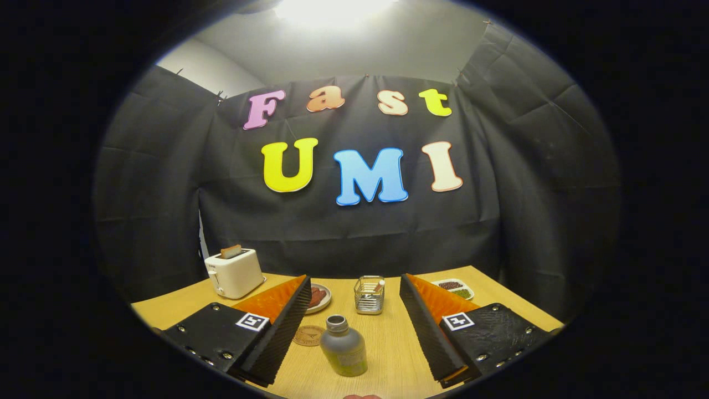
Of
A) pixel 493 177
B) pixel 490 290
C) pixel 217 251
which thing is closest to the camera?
pixel 490 290

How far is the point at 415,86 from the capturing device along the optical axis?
2.906 feet

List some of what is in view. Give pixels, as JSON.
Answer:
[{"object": "upright bottle", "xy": [343, 346]}]

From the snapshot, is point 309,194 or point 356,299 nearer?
point 356,299

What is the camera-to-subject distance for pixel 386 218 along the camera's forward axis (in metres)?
0.782

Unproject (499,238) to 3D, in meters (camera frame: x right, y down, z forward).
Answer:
(0.647, 0.166, 0.646)

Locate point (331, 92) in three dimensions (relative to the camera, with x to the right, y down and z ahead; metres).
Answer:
(-0.169, -0.790, 0.883)

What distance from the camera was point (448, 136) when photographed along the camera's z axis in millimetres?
806

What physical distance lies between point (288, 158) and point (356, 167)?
0.350 metres

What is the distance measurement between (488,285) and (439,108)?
104.6cm

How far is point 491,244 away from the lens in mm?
653

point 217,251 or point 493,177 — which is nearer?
point 493,177

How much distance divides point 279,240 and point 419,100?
3.869 feet

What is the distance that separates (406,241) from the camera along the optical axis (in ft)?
2.492

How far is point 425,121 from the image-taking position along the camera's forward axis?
84.0 centimetres

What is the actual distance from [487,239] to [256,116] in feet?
4.862

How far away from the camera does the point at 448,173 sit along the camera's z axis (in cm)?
77.1

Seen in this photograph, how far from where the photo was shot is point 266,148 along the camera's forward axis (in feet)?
2.772
